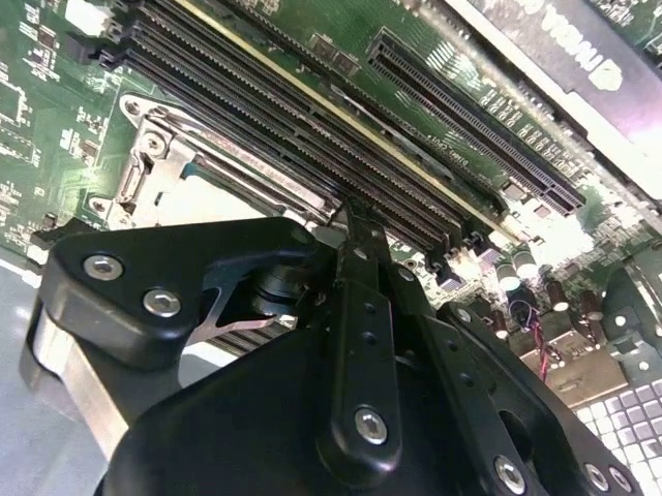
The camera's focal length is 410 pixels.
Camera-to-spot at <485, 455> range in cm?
6.5 centimeters
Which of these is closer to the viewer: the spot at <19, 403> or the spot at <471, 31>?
The spot at <471, 31>
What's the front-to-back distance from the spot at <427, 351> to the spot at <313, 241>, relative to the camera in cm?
2.9 centimeters
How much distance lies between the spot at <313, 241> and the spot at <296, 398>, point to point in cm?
5.5 centimeters
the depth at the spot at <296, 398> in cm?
6.9 centimeters
